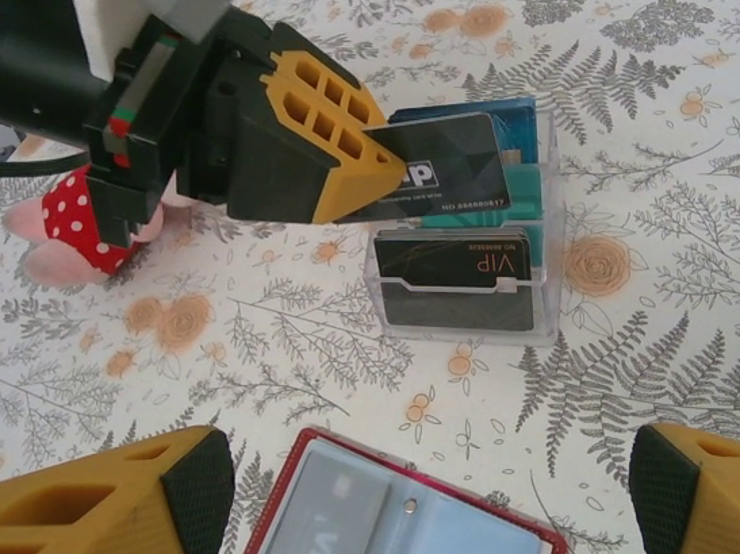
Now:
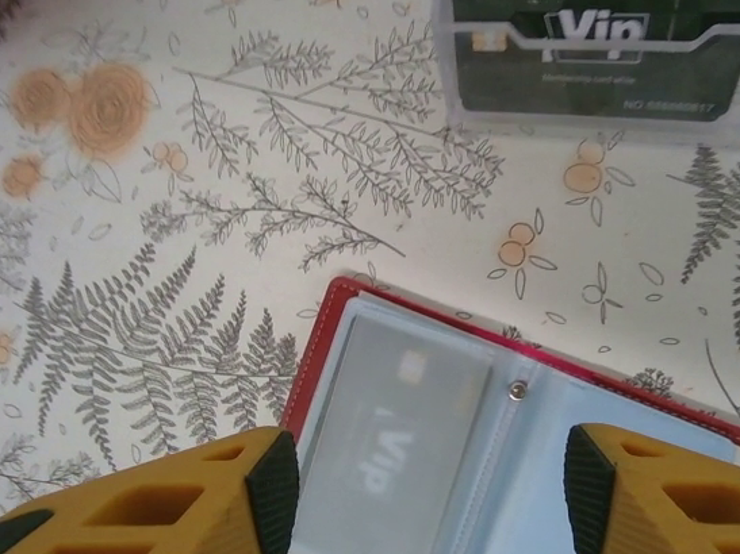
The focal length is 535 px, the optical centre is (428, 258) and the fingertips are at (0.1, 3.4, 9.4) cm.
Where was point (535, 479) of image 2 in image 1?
out of view
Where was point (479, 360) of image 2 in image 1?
[383, 480]
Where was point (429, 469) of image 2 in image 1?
out of view
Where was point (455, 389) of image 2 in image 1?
[366, 502]
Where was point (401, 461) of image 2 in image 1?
out of view
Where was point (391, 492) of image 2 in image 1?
out of view
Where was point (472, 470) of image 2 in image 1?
out of view
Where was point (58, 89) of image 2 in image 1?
[156, 309]
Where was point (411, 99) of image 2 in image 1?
[364, 318]
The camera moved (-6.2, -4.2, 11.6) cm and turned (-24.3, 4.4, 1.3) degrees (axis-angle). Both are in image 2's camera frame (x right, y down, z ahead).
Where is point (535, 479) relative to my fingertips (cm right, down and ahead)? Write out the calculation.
Match in image 1: out of view, so can't triangulate
Depth by eye ~ 18.1 cm
Right of the camera = (x - centre x) * depth / focal length = (535 - 428) * 18.1 / 535 = 3.6 cm
Down from the camera = (y - centre y) * depth / focal length = (479 - 258) * 18.1 / 535 = 7.5 cm
From the fingertips = (right, down, depth) - fingertips = (3.6, 7.5, 18.1) - (0.1, 3.4, 9.4) = (3.5, 4.1, 8.7) cm
Would closing now pinch that exact spot? no
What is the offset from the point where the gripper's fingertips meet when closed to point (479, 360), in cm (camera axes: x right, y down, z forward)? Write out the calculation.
Match in image 1: (383, 480)
Lens distortion: small
Corrected for the turn = (383, 480) rotated by (24.3, -4.4, -1.3) degrees = (348, 244)
Shift in x = 348 - 479 = -131 px
Pixels from centre = 348 - 428 = -80 px
Depth = (focal length * move right - pixels from centre * move ahead) / shift = (535 * (-6.2) - (-80) * 11.6) / (-131) = (-3317 - (-928)) / (-131) = -2389 / (-131) = 18.2 cm
Right of the camera = (x - centre x) * depth / focal length = (479 - 428) * 18.2 / 535 = 1.7 cm
Down from the camera = (y - centre y) * depth / focal length = (360 - 258) * 18.2 / 535 = 3.5 cm
From the fingertips = (right, down, depth) - fingertips = (1.7, 3.5, 18.2) - (0.1, 3.4, 9.4) = (1.6, 0.1, 8.8) cm
Would closing now pinch that exact spot? no
